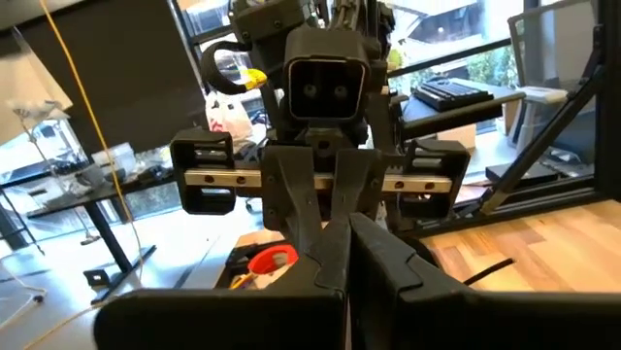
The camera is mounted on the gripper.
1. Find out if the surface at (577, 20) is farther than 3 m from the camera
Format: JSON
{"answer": false}
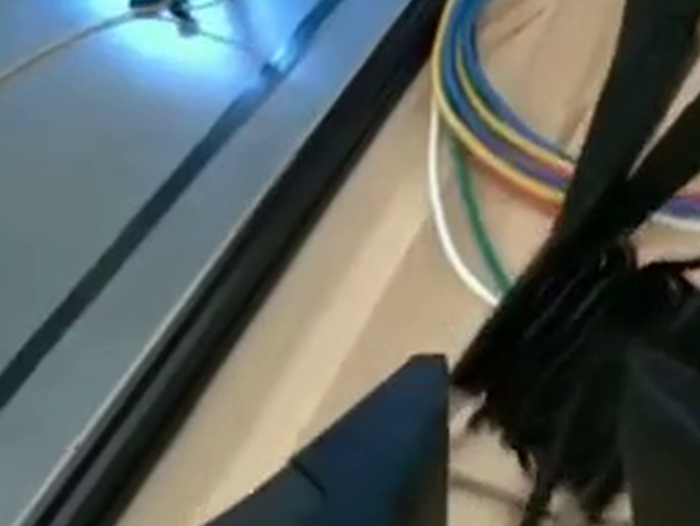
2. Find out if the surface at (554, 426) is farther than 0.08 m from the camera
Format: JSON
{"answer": true}
